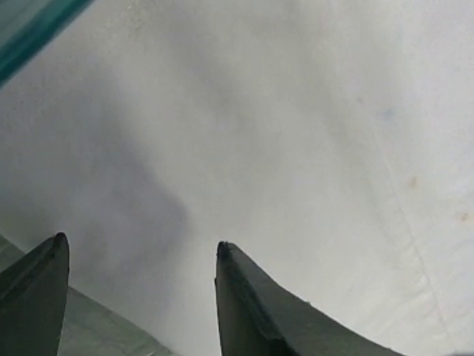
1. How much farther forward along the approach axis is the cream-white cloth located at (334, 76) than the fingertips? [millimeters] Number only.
61
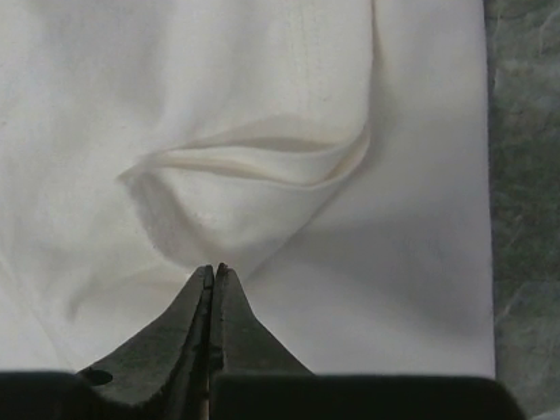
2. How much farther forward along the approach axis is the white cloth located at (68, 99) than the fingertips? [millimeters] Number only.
46
